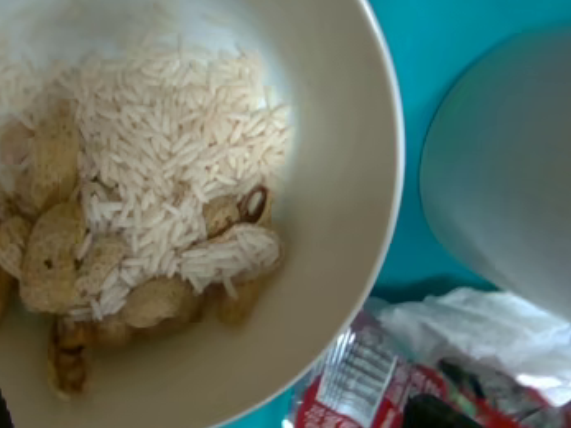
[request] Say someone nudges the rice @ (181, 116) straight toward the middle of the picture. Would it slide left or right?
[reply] right
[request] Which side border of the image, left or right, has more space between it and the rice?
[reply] right
